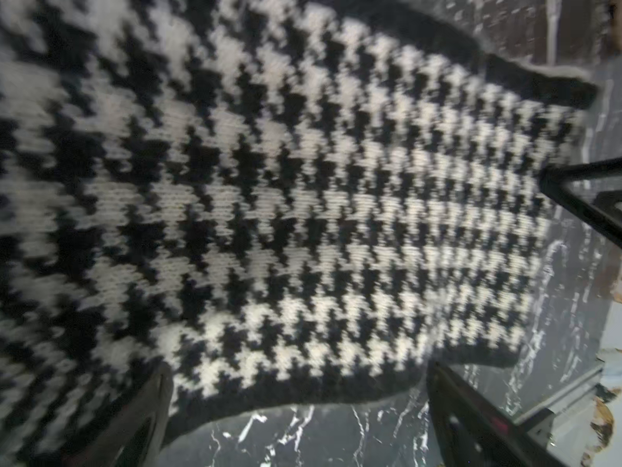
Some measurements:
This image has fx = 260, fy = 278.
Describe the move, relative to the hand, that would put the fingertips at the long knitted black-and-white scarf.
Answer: 30 mm left, 49 mm up and 54 mm forward.
